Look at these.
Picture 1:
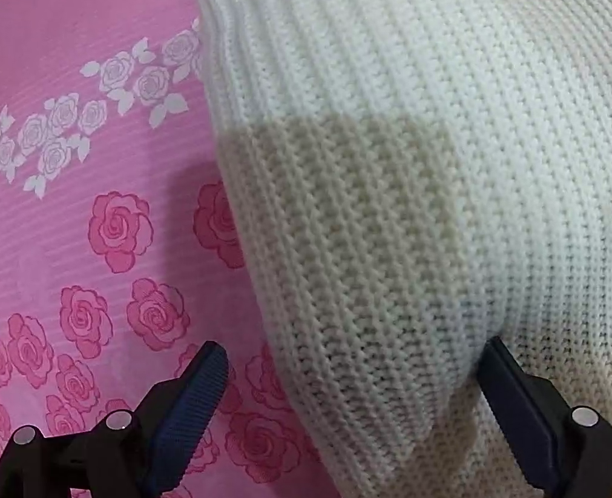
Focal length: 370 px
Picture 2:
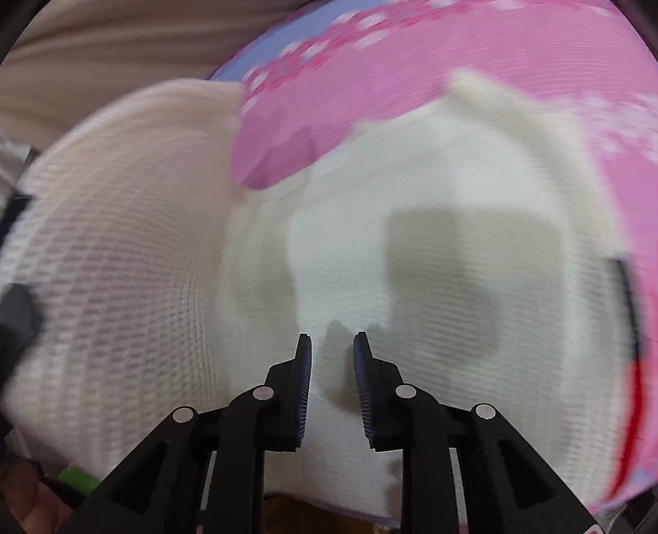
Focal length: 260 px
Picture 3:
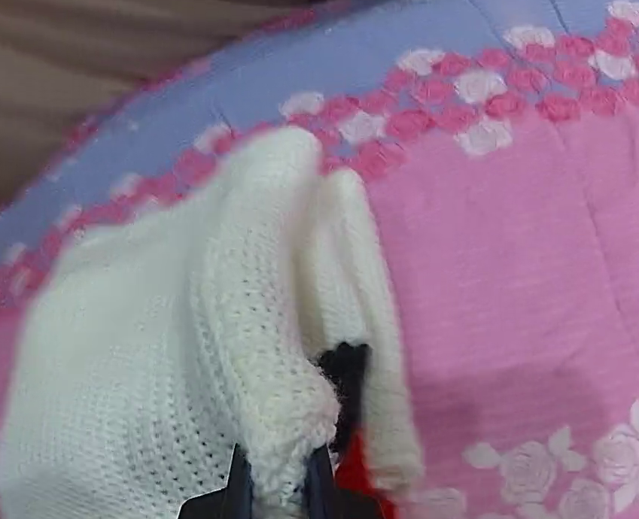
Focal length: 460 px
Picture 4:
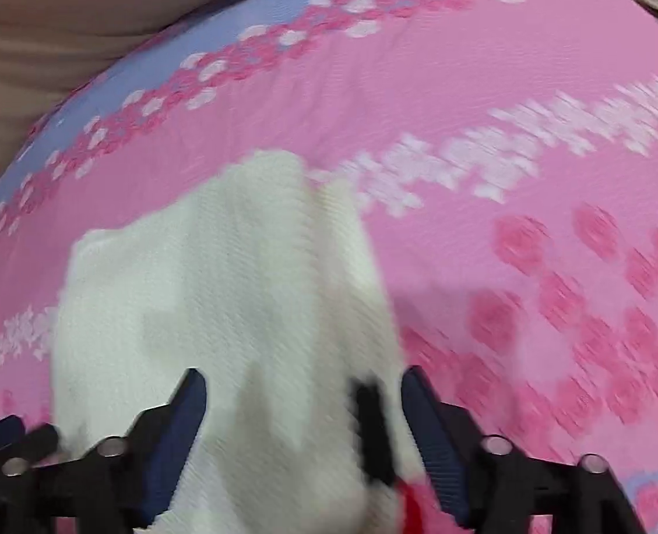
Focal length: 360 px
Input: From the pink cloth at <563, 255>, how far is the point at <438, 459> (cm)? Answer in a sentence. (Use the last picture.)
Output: Taking depth into account, the pink cloth at <563, 255> and the point at <438, 459> are 16.3 cm apart.
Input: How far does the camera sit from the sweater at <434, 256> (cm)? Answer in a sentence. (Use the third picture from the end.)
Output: The estimated depth of the sweater at <434, 256> from the camera is 12.3 cm.
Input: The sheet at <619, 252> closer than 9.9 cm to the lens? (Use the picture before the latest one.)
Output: no
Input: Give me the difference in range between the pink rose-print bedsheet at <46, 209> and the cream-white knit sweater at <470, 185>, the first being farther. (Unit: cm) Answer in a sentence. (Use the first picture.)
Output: The camera's distance to the pink rose-print bedsheet at <46, 209> is greater than its distance to the cream-white knit sweater at <470, 185> by 7.9 cm.
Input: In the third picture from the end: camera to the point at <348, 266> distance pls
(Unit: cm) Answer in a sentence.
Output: In camera coordinates, the point at <348, 266> has a depth of 14.6 cm.
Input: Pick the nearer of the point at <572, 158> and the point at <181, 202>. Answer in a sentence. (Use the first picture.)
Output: Between the point at <572, 158> and the point at <181, 202>, the one more in the foreground is the point at <572, 158>.
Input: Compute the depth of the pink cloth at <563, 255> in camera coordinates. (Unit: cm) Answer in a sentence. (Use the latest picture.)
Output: From where the picture was taken, the pink cloth at <563, 255> is about 18.3 cm away.
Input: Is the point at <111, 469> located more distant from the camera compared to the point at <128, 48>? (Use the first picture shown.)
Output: no
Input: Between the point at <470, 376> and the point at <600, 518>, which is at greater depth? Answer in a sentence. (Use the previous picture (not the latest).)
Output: Of the pair the point at <470, 376> and the point at <600, 518>, the one farther out is the point at <470, 376>.
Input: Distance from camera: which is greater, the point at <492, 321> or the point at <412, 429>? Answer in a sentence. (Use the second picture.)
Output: Measured from the camera, the farther of the point at <492, 321> and the point at <412, 429> is the point at <492, 321>.
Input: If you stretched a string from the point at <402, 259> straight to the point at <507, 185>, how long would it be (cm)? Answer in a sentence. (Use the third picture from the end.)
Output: As the crow flies, the point at <402, 259> to the point at <507, 185> is 7.5 cm.
